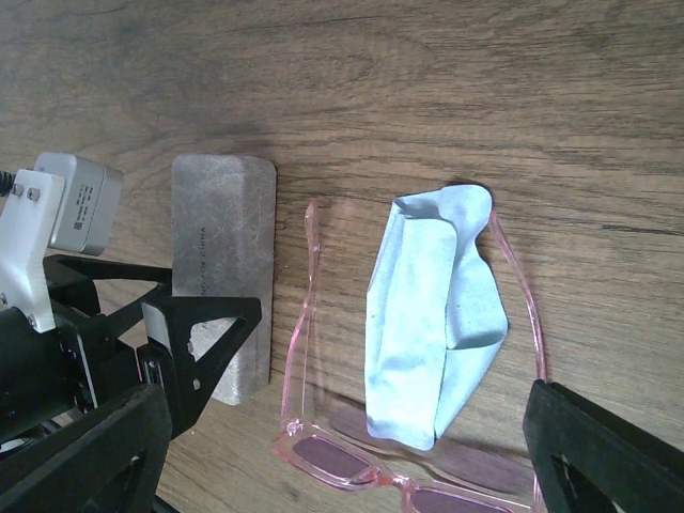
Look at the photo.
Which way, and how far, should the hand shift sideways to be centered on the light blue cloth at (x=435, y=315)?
47 millimetres to the right
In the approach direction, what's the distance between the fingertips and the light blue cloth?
113 millimetres
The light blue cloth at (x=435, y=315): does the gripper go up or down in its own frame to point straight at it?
down
